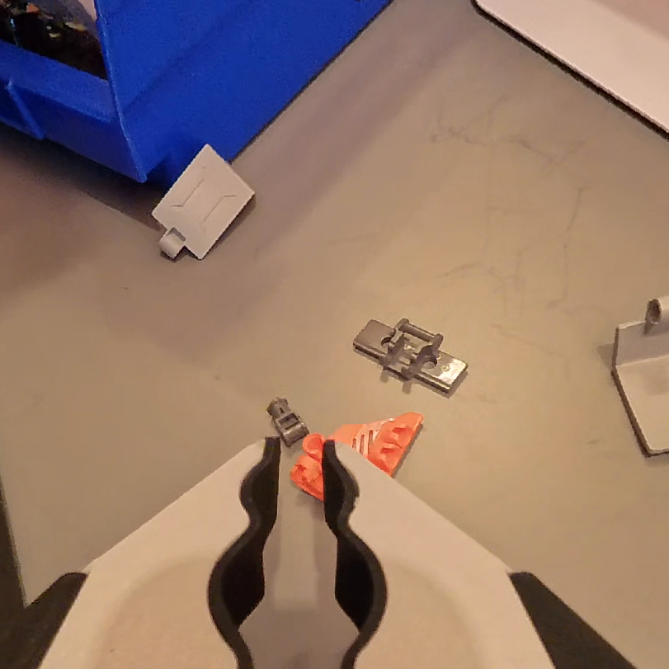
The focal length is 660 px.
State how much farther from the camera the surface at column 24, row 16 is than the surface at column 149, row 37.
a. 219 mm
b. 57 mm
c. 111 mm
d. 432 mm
c
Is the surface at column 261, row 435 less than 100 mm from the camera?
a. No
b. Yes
a
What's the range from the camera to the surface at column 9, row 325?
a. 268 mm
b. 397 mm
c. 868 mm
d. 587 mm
a
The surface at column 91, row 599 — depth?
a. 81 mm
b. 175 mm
a
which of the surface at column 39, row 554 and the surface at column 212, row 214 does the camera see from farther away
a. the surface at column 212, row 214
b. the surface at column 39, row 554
a
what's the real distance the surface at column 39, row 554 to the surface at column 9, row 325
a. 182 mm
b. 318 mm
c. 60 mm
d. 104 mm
d
